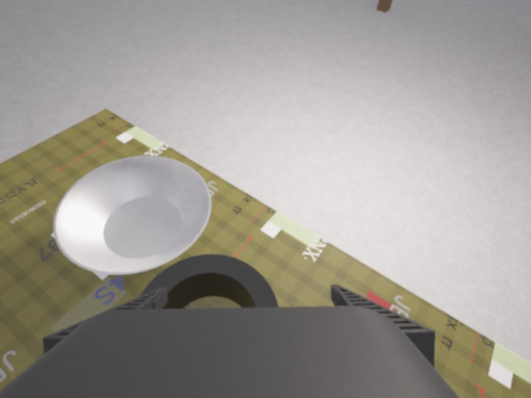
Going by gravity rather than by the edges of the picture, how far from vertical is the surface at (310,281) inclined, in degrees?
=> 90
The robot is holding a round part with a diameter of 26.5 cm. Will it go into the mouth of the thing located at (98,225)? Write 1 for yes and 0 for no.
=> 0
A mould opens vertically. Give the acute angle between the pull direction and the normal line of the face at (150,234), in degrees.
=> 0
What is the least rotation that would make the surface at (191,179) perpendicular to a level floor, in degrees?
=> 38
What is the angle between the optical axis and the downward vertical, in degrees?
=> 40
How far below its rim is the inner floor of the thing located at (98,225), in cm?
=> 3.2
